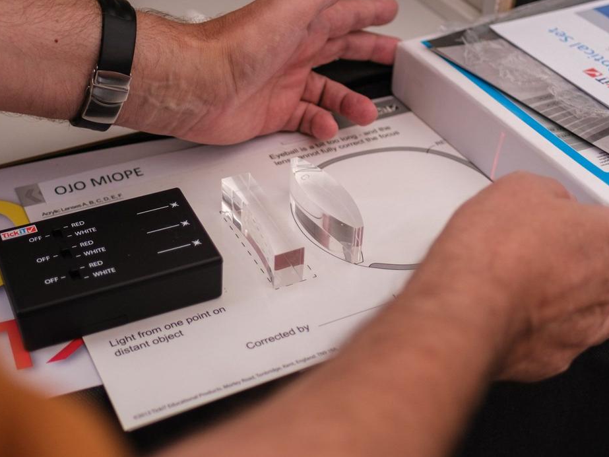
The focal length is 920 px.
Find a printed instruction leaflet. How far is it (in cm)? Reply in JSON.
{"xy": [248, 302], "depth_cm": 44.0}
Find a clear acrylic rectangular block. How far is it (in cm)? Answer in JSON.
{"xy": [262, 229], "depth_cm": 46.1}
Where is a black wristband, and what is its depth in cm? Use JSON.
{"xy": [109, 65], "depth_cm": 50.6}
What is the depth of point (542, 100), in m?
0.50
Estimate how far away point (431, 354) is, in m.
0.33
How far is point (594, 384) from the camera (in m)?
0.48
